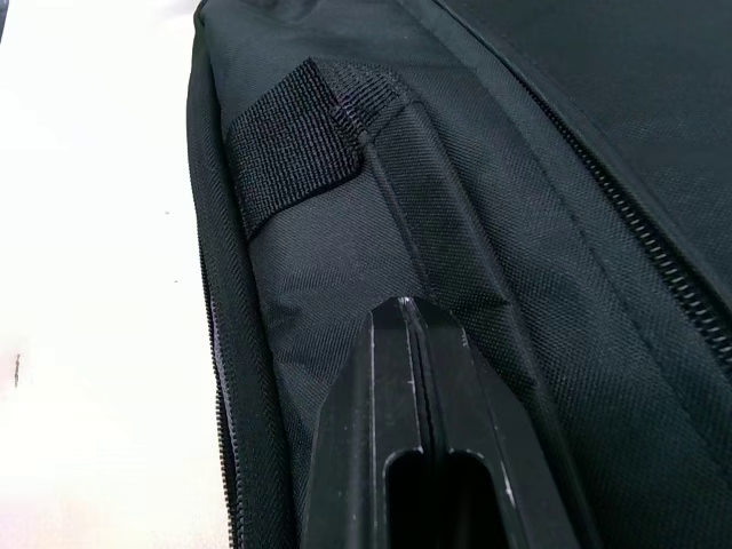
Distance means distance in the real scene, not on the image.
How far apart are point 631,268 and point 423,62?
0.262 feet

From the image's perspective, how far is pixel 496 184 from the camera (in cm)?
10.0

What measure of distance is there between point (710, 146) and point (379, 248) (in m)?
0.080

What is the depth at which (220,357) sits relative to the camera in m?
0.106

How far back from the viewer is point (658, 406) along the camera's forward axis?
7.4 cm

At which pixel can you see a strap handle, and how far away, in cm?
(299, 137), 12.8 cm

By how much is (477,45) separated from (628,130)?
0.162ft

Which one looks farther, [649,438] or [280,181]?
[280,181]

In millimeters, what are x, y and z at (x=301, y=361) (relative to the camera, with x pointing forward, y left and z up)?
(104, 15, -21)

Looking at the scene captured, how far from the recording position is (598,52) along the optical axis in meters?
0.123

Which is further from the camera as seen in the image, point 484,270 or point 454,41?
point 454,41

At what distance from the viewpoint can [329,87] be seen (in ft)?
0.413

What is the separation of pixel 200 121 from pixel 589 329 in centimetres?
13.2

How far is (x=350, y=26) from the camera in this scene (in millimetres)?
148

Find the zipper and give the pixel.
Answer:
[216, 378]

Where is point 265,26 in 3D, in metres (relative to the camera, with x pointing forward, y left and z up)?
(0.163, 0.037, 0.090)

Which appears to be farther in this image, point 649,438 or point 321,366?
point 321,366

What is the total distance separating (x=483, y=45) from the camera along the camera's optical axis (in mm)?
128

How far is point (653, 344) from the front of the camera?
0.258 feet
